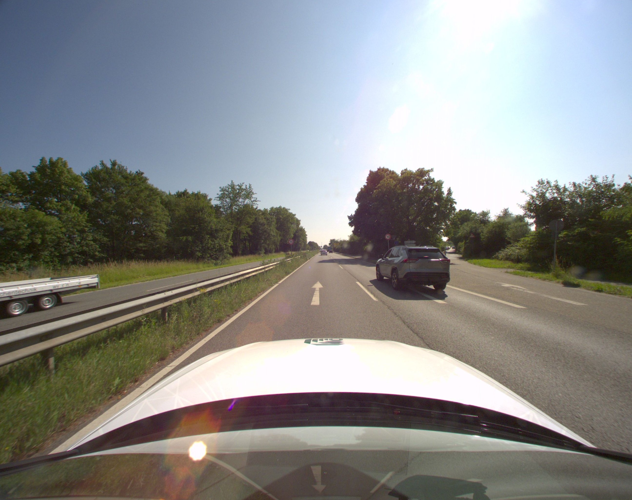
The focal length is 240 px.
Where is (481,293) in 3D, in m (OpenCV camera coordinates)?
(5.67, 1.55, 8.31)

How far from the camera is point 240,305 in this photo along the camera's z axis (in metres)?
6.43

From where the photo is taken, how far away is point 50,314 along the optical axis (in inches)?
283

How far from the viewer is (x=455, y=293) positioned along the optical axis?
784 centimetres

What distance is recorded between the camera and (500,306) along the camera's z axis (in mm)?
6411

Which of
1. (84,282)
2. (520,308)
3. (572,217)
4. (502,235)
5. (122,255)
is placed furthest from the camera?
(502,235)

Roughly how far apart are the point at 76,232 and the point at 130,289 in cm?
1905

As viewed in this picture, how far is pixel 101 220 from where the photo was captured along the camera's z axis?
86.0ft

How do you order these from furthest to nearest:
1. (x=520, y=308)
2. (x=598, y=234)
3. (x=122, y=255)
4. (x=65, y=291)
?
(x=122, y=255), (x=598, y=234), (x=65, y=291), (x=520, y=308)

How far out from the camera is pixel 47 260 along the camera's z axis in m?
20.9

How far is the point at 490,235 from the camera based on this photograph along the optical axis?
3468 cm

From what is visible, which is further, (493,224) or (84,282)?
(493,224)

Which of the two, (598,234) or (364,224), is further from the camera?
(364,224)

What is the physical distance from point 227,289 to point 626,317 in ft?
33.2

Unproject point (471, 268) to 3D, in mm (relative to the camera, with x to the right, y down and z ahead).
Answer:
(12750, 1624, 19978)

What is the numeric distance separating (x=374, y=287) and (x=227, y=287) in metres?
5.44

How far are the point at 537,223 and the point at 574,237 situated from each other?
375cm

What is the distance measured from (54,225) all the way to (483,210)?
5948 centimetres

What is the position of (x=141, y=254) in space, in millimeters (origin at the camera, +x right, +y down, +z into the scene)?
(-26949, 797, 35524)

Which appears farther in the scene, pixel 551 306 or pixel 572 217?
pixel 572 217

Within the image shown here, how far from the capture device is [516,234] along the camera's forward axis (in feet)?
94.4

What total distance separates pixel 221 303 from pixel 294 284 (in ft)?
16.8

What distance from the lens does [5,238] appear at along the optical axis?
19.1 meters
